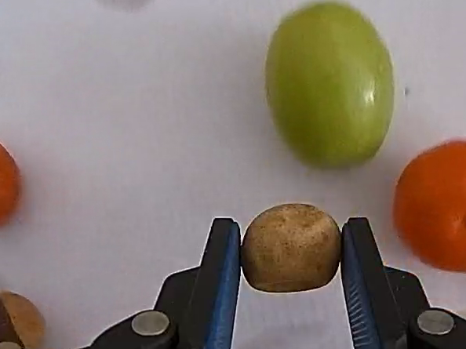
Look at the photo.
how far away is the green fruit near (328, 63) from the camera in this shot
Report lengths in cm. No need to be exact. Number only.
13
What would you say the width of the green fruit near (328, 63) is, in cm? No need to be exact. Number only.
4
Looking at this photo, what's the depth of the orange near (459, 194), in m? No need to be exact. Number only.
0.12
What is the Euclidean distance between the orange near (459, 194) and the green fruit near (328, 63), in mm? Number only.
50
